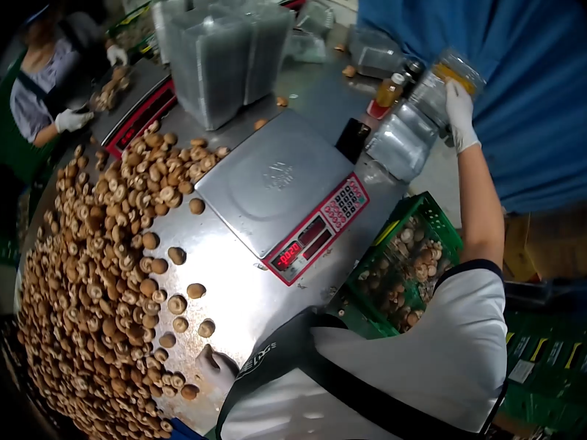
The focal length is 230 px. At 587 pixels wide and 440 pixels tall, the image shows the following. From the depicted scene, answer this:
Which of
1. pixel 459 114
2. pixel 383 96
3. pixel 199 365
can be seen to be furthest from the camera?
pixel 383 96

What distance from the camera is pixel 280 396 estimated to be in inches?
8.38

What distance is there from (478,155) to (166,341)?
79.6cm

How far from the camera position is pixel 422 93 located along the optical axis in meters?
0.561

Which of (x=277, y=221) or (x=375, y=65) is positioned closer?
(x=277, y=221)

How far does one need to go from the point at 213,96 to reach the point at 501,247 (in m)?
0.627

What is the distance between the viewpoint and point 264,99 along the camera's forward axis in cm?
64.0

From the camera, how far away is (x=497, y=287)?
0.186m

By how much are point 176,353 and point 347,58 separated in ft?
3.758

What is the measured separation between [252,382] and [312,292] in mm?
299

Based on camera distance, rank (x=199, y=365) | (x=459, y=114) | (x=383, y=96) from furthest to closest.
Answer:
(x=383, y=96) → (x=199, y=365) → (x=459, y=114)

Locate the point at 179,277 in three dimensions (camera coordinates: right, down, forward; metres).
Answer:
(-0.295, 0.146, 0.515)

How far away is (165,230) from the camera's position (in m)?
0.530

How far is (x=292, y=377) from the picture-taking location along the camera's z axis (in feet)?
0.758

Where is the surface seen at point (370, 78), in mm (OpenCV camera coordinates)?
(277, -530, 685)

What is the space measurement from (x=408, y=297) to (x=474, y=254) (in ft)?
1.902

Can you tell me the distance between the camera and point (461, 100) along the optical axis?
0.969ft

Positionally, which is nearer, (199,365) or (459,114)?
(459,114)

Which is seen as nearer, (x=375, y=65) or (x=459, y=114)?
(x=459, y=114)

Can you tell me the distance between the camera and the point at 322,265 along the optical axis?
555mm

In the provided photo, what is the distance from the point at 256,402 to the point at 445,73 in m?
0.906

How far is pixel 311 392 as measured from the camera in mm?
201

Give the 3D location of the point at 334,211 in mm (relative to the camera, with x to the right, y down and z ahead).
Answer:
(93, -20, 515)
